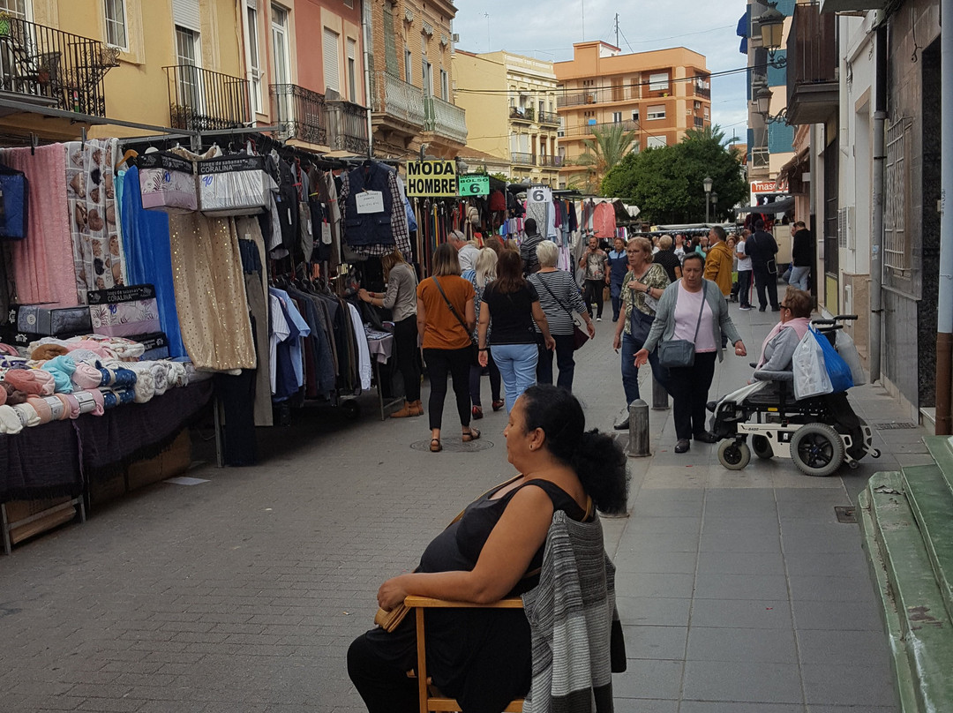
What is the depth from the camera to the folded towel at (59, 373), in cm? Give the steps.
Edge pixels: (60, 355), (60, 393)
Actual span across the line of sight ≈ 25.9 cm
Apparent span = 393 - 355 = 38 px
Focal length ≈ 1040 px
Depth = focal length × actual span / apparent span = 1040 × 25.9 / 38 = 708.8 cm
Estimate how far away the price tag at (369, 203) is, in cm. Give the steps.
Edge pixels: (355, 202), (384, 202)
Actual span across the line of sight ≈ 29.8 cm
Apparent span = 384 - 355 = 29 px
Depth = focal length × actual span / apparent span = 1040 × 29.8 / 29 = 1068.7 cm
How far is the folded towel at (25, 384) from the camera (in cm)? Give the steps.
Edge pixels: (7, 371), (41, 392)
Actual span across the line of sight ≈ 25.9 cm
Apparent span = √((41 - 7)² + (392 - 371)²) = 40 px
Depth = focal length × actual span / apparent span = 1040 × 25.9 / 40 = 673.4 cm
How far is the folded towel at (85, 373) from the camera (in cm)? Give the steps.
Edge pixels: (72, 375), (102, 375)
Actual span across the line of sight ≈ 20.6 cm
Apparent span = 102 - 72 = 30 px
Depth = focal length × actual span / apparent span = 1040 × 20.6 / 30 = 714.1 cm
